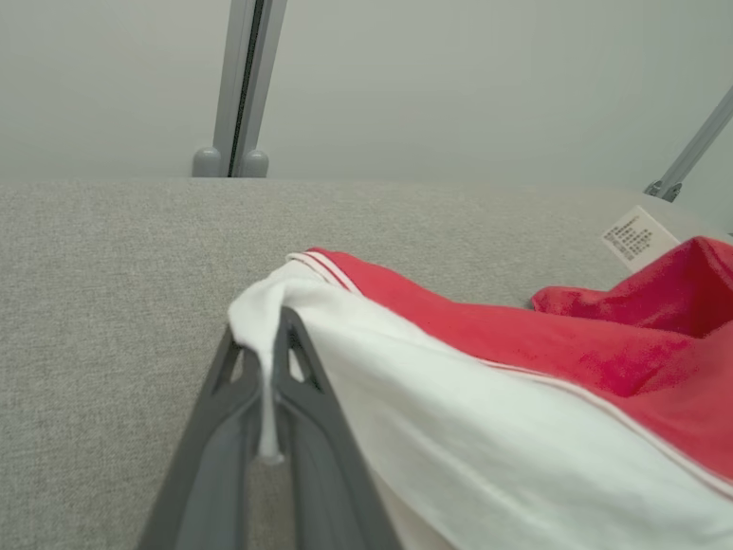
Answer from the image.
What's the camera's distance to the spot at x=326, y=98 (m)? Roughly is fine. about 0.67 meters
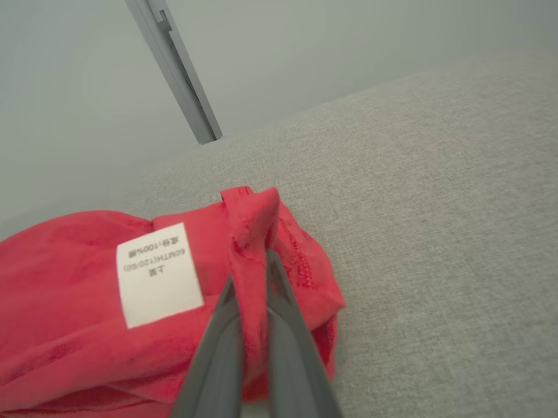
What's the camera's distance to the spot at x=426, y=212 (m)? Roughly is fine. about 0.18 meters
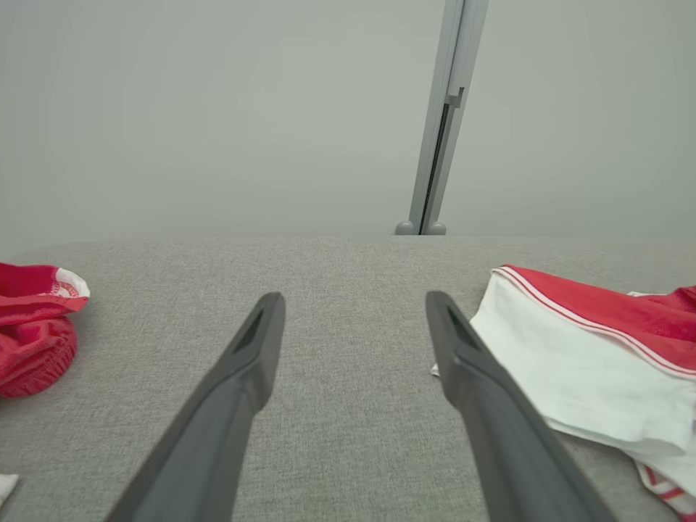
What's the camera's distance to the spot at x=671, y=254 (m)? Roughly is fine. about 0.45 meters
